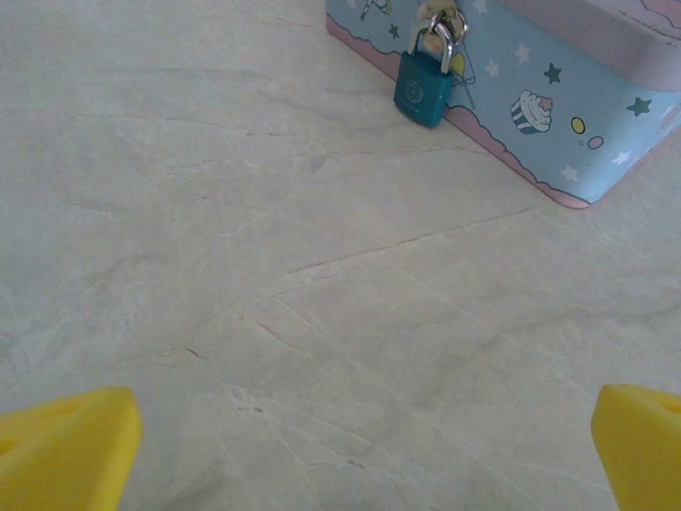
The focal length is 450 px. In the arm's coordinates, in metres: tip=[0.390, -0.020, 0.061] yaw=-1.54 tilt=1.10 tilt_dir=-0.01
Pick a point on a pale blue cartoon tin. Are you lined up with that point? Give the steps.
Pale blue cartoon tin: pixel (582, 62)
Spot straight below the gripper: (354, 456)
Error right in the image ≈ 0.069 m
Error up in the image ≈ 0.102 m
Image right, in the arm's axes = (cos(yaw), sin(yaw)) = (cos(-1.54), sin(-1.54)) = (0.031, -1.000)
Image up, in the arm's axes = (-sin(yaw), cos(yaw)) = (1.000, 0.031)
Move = error right × image right + error up × image up = 0.069 × (0.031, -1.000) + 0.102 × (1.000, 0.031) = (0.104, -0.066) m
New position = tip + move = (0.390, -0.020) + (0.104, -0.066) = (0.494, -0.086) m
Length of the move = √(0.104² + (-0.066)²) = 0.123 m
Lined up (within 0.02 m)? 0.123 ≥ 0.02, so no
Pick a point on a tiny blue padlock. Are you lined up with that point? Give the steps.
Tiny blue padlock: pixel (426, 77)
Spot straight below the gripper: (354, 456)
Error right in the image ≈ 0.028 m
Error up in the image ≈ 0.137 m
Image right, in the arm's axes = (cos(yaw), sin(yaw)) = (cos(-1.54), sin(-1.54)) = (0.031, -1.000)
Image up, in the arm's axes = (-sin(yaw), cos(yaw)) = (1.000, 0.031)
Move = error right × image right + error up × image up = 0.028 × (0.031, -1.000) + 0.137 × (1.000, 0.031) = (0.138, -0.024) m
New position = tip + move = (0.390, -0.020) + (0.138, -0.024) = (0.528, -0.044) m
Length of the move = √(0.138² + (-0.024)²) = 0.140 m
Lined up (within 0.02 m)? 0.140 ≥ 0.02, so no
